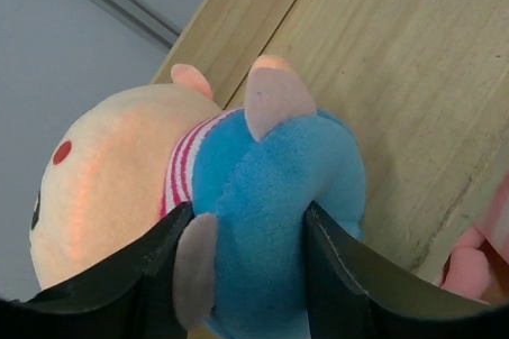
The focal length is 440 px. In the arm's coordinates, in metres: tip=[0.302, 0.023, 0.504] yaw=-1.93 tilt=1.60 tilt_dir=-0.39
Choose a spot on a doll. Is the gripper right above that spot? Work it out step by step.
Doll: pixel (267, 211)
Where the gripper would land: (247, 212)
Error right in the picture ≈ 0.018 m
Error up in the picture ≈ -0.015 m
Picture right, in the arm's axes = (cos(yaw), sin(yaw)) = (cos(-1.93), sin(-1.93)) = (-0.352, -0.936)
Picture up, in the arm's axes = (-sin(yaw), cos(yaw)) = (0.936, -0.352)
Move = error right × picture right + error up × picture up = 0.018 × (-0.352, -0.936) + (-0.015) × (0.936, -0.352) = (-0.020, -0.012) m
Target = tip + move = (0.302, 0.023) + (-0.020, -0.012) = (0.282, 0.011) m
Length of the move = √((-0.020)² + (-0.012)²) = 0.023 m
Lined up (within 0.02 m)? 0.023 ≥ 0.02, so no
